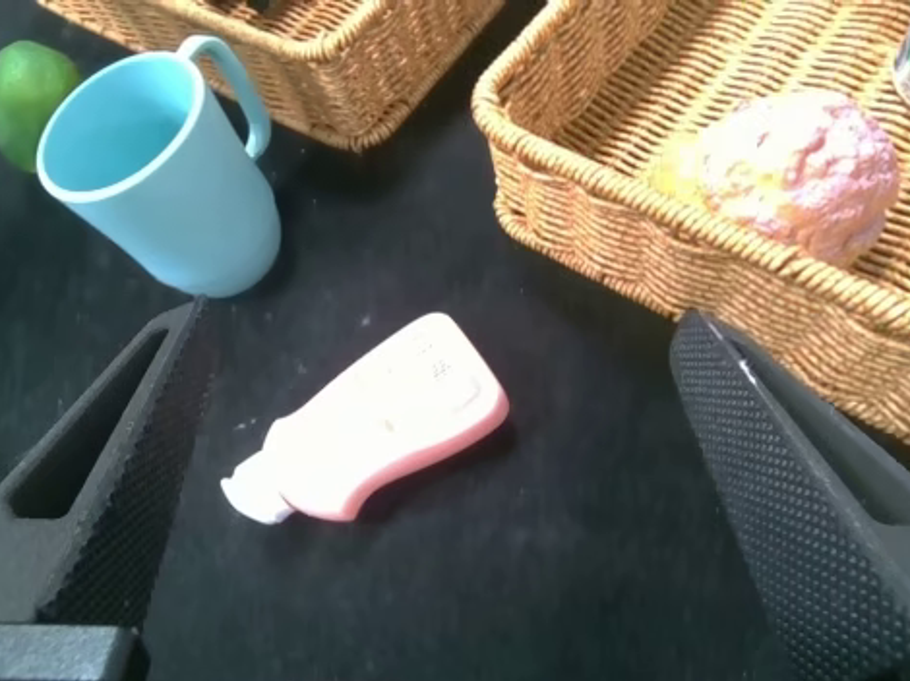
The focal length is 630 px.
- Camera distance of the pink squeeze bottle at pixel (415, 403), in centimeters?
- 24.1 centimeters.
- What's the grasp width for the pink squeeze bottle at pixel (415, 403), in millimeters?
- 44 millimeters.
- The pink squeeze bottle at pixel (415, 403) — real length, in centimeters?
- 11.1 centimeters.
